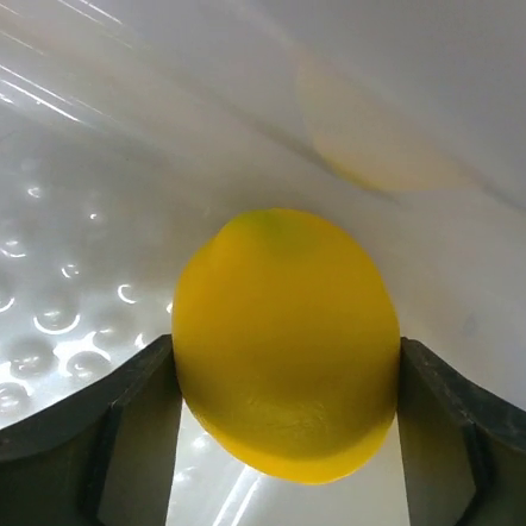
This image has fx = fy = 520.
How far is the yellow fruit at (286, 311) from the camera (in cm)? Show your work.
True span ≈ 7.0 cm
Edges: (286, 210), (286, 478)
Span in pixels = 478 - 210 = 268 px
Distance from the camera = focal length × true span / span in pixels = 520 × 7.0 / 268 = 13.6 cm
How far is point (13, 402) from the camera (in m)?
0.163
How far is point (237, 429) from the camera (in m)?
0.127
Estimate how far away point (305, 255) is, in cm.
13.1
